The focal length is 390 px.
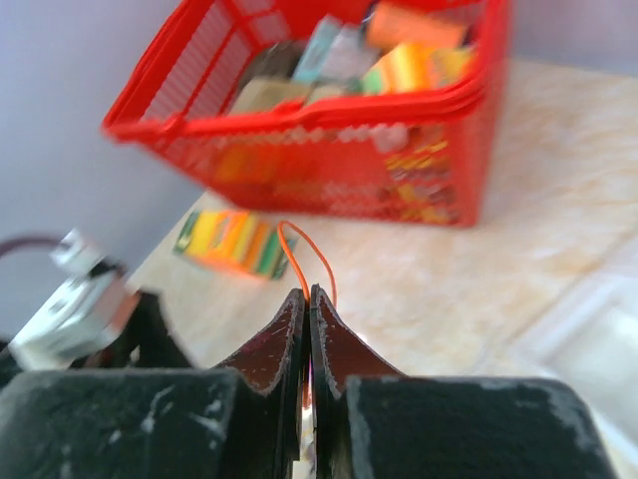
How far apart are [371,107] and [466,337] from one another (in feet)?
0.858

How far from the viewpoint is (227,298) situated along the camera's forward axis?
0.579m

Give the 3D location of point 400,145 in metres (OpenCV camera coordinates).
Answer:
(0.070, -0.083, 0.334)

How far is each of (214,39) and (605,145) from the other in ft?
1.795

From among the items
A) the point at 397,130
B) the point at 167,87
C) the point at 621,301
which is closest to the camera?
the point at 397,130

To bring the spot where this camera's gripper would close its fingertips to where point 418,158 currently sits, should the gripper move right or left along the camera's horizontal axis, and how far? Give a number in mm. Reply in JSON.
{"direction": "right", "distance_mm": 92}

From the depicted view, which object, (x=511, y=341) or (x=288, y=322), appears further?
(x=511, y=341)

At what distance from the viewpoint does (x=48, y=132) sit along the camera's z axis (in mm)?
570

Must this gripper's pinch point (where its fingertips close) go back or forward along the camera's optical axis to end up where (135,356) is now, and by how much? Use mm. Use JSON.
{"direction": "forward", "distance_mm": 157}

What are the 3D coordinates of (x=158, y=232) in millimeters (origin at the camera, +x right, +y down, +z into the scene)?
(-314, -21, 760)

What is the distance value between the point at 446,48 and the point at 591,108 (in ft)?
0.623

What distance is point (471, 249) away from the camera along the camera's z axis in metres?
0.450

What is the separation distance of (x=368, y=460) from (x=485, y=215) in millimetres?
476

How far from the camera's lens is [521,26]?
52.9 cm

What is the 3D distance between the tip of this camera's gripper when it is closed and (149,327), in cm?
20.4

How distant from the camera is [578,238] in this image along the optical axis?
1.330 ft

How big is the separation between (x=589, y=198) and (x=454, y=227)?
14.4cm

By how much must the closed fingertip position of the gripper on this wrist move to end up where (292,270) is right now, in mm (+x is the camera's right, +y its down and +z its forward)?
(-33, 19, 401)

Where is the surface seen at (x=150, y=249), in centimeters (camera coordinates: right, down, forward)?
(-33.2, 1.4, 76.5)

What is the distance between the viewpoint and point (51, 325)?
0.665ft

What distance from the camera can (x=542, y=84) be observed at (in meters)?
0.512

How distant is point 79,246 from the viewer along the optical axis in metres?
0.225

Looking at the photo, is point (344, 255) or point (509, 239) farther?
point (344, 255)

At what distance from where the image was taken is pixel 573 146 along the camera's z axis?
454 mm

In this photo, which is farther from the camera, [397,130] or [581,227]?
[581,227]

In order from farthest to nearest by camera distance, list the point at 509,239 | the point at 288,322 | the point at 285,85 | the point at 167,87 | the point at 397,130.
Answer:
the point at 167,87 > the point at 285,85 > the point at 509,239 > the point at 397,130 > the point at 288,322

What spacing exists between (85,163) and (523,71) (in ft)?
2.214
